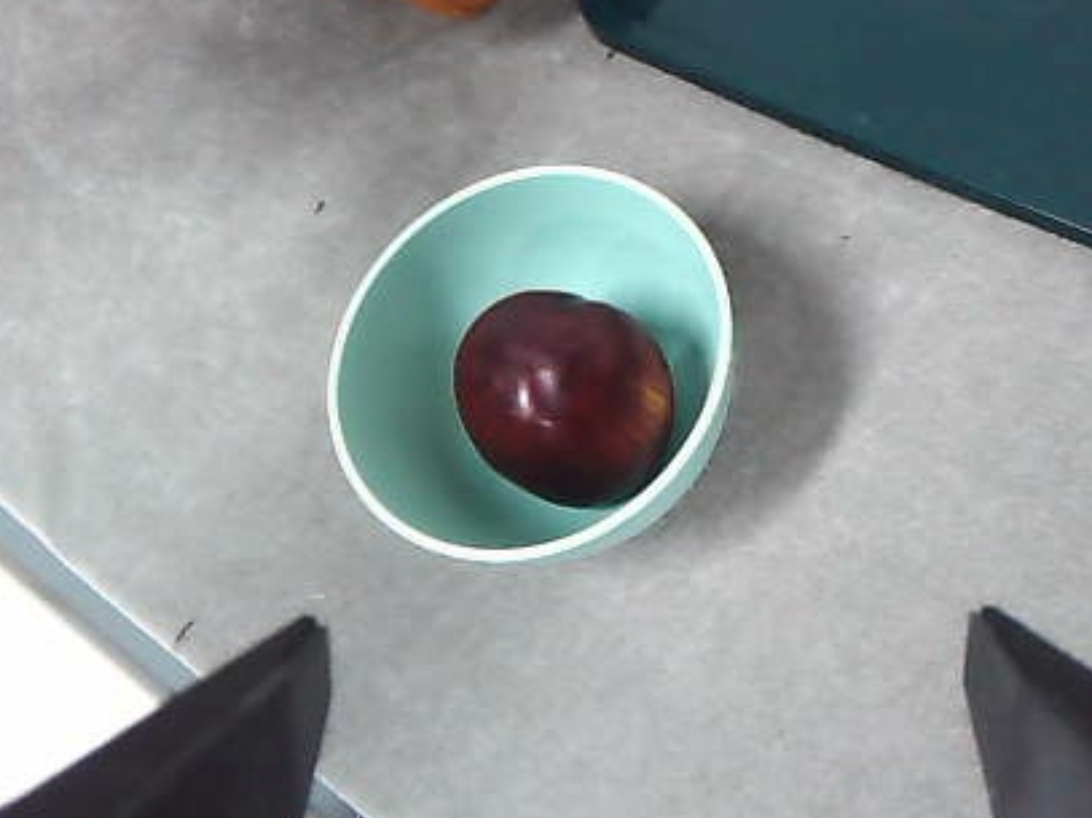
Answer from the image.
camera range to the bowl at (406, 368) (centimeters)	37
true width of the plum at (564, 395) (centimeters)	6
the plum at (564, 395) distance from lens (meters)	0.33
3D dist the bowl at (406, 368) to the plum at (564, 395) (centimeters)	6
